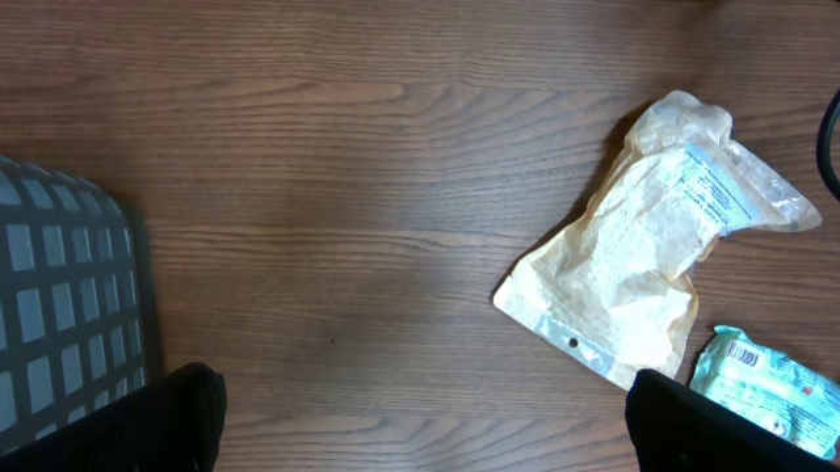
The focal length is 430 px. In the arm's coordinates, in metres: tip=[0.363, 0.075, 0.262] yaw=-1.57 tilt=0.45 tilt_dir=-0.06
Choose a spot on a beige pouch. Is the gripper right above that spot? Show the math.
Beige pouch: at (599, 290)
Going straight down, the gripper lands at: (410, 274)
Error right in the picture ≈ 0.146 m
Error up in the picture ≈ -0.008 m
Picture right, in the arm's axes = (cos(yaw), sin(yaw)) = (cos(-1.57), sin(-1.57)) = (0.001, -1.000)
Picture up, in the arm's axes = (-sin(yaw), cos(yaw)) = (1.000, 0.001)
Move = error right × picture right + error up × picture up = 0.146 × (0.001, -1.000) + (-0.008) × (1.000, 0.001) = (-0.008, -0.146) m
Goal = tip + move = (0.363, 0.075) + (-0.008, -0.146) = (0.355, -0.071) m
Distance to move = √((-0.008)² + (-0.146)²) = 0.146 m
Lined up (within 0.02 m)? 0.146 ≥ 0.02, so no
